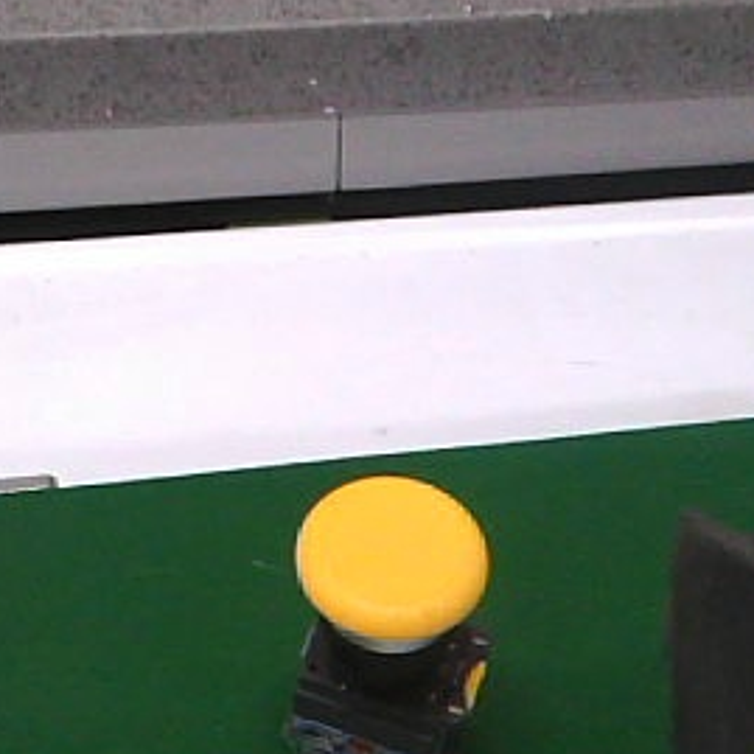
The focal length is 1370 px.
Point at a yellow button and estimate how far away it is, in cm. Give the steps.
Location: (393, 559)
Edges: (326, 494), (455, 623)
Span in pixels = √((455 − 326)² + (623 − 494)²) = 182 px
Physical span ≈ 3.6 cm
Depth = focal length × physical span / span in pixels = 1370 × 3.6 / 182 = 27.1 cm
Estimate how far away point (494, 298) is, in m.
0.536
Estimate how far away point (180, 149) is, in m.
0.545
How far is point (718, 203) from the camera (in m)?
0.578
